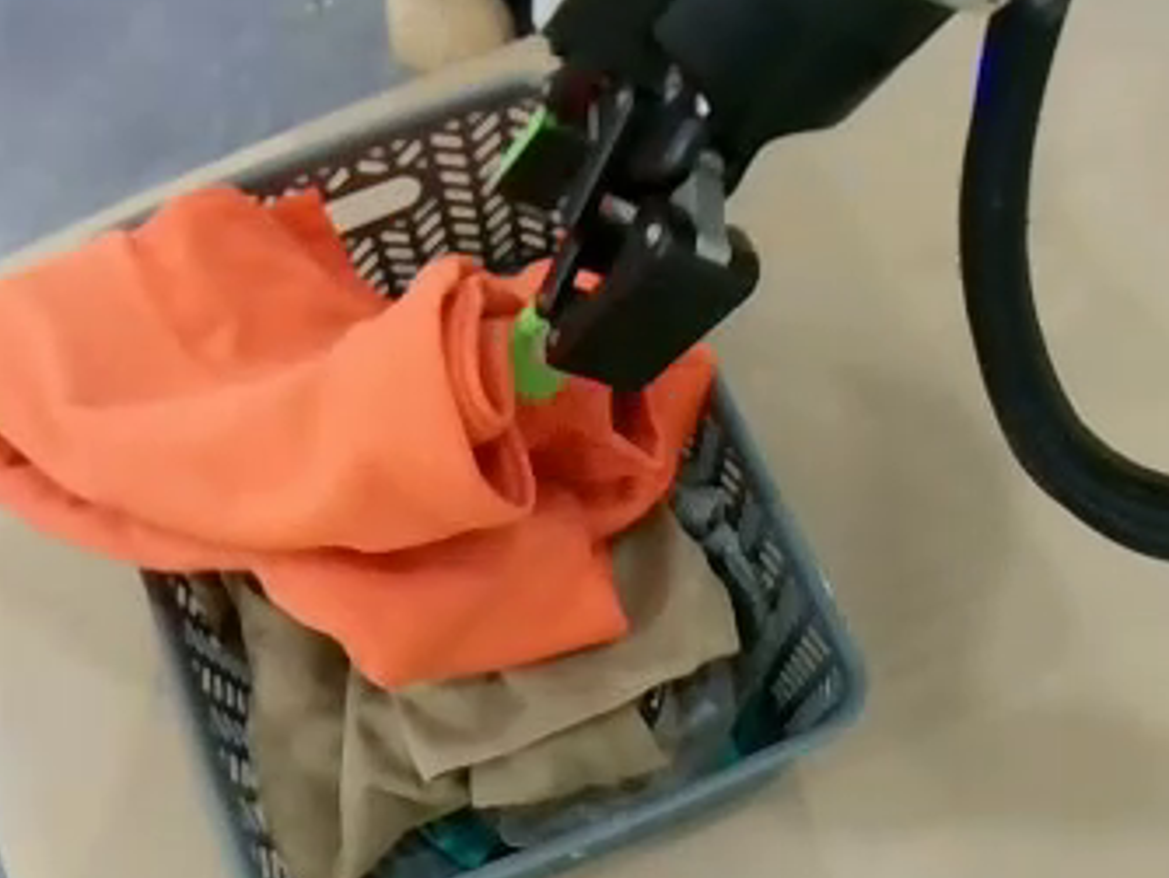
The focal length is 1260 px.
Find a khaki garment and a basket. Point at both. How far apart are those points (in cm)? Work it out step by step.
Khaki garment: pixel (491, 725), depth ~ 42.9 cm
Basket: pixel (404, 190), depth ~ 53.4 cm
Gap in the image plane ~ 23.1 cm
Depth gap = 53.4 - 42.9 = 10.5 cm
Straight-line distance = sqrt(gap in the image plane**2 + depth gap**2) = sqrt(23.1**2 + 10.5**2) = 25.4 cm
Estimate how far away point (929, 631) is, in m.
0.552
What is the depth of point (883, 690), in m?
0.545
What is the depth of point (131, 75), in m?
1.747
